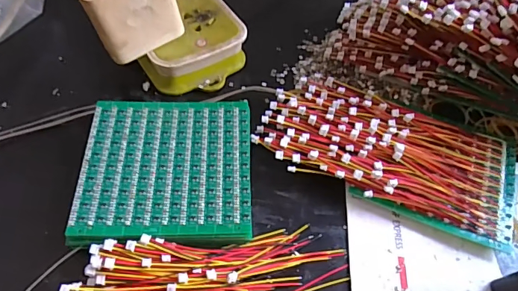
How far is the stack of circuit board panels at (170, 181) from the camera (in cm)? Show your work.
Opposite edges: (75, 188), (251, 188)
Physical span ≈ 10.9 cm
Span in pixels = 251 - 75 = 176 px
Focal length ≈ 410 px
Depth = focal length × physical span / span in pixels = 410 × 10.9 / 176 = 25.4 cm
